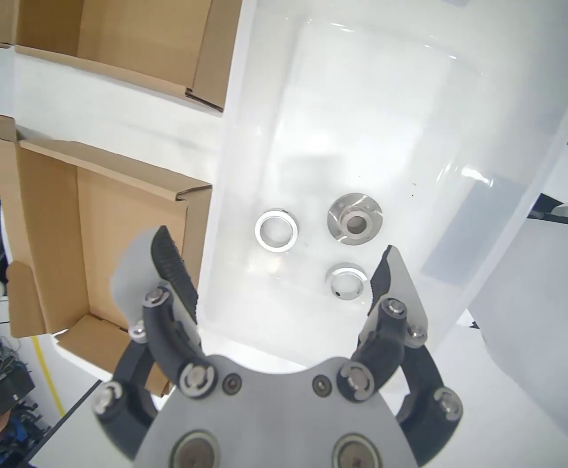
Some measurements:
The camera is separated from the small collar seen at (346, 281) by 0.246 metres.
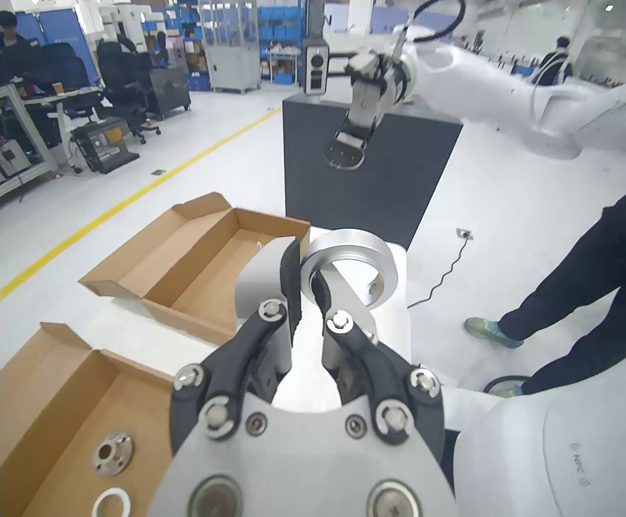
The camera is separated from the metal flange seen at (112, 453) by 0.283 metres.
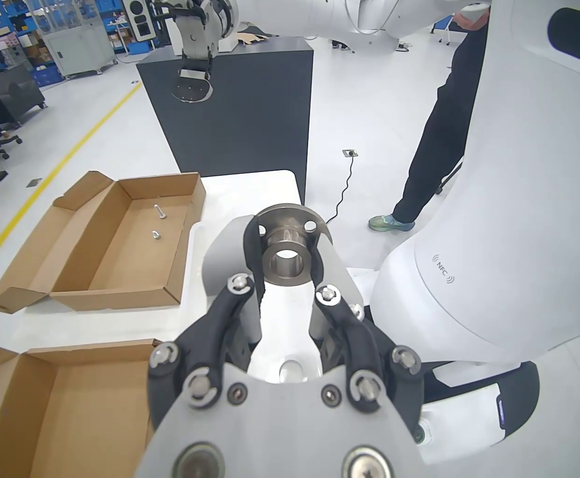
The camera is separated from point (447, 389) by 0.607 metres.
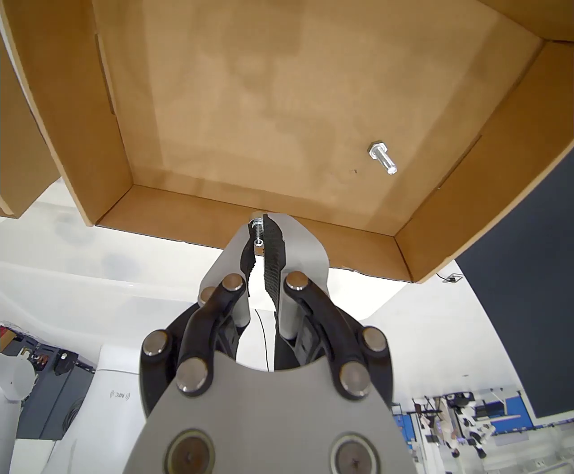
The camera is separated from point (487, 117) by 0.154 metres.
